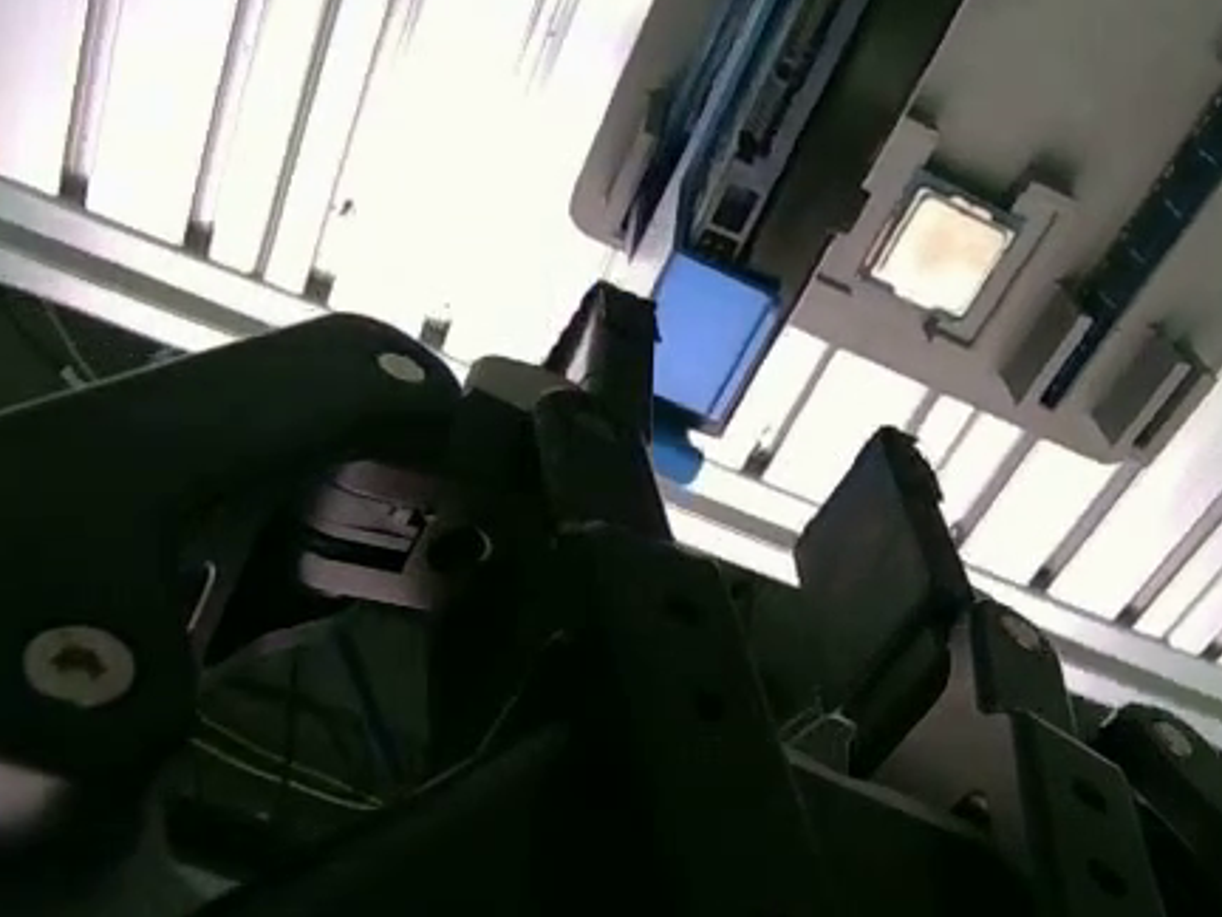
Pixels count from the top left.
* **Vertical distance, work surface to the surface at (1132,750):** 25.3 centimetres
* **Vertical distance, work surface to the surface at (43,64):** 0.0 centimetres
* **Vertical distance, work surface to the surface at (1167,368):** 2.6 centimetres
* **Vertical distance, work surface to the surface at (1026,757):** 26.8 centimetres
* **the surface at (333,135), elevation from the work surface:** 0.0 centimetres
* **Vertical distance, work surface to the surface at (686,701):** 27.8 centimetres
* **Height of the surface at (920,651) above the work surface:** 24.2 centimetres
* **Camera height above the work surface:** 33.9 centimetres
